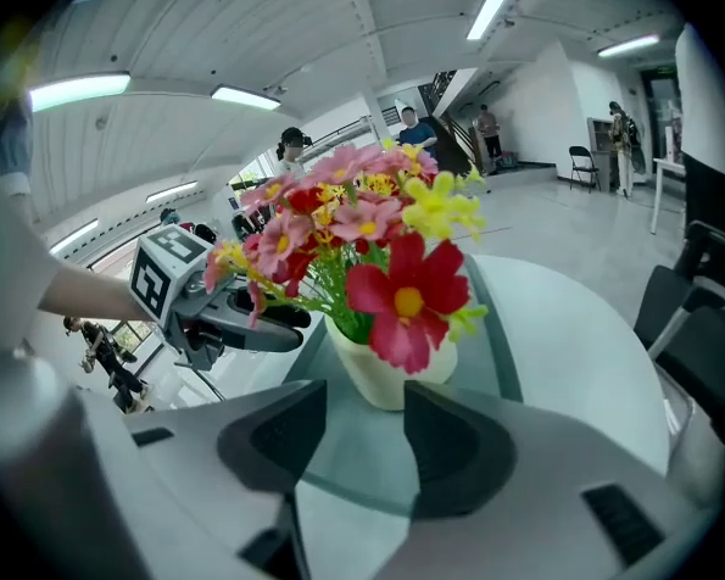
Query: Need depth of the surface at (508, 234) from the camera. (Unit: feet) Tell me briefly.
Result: The camera is 5.3 feet from the surface at (508, 234).
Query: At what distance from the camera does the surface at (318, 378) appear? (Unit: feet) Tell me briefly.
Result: Looks like 0.7 feet.
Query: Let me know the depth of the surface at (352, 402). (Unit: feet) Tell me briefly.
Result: Close to 0.6 feet.
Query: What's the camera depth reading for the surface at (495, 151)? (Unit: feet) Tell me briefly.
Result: Looks like 11.3 feet.
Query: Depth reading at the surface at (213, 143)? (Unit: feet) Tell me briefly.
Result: 7.0 feet, roughly.
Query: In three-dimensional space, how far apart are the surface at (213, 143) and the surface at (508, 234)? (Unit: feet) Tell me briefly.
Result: That's roughly 15.0 feet.
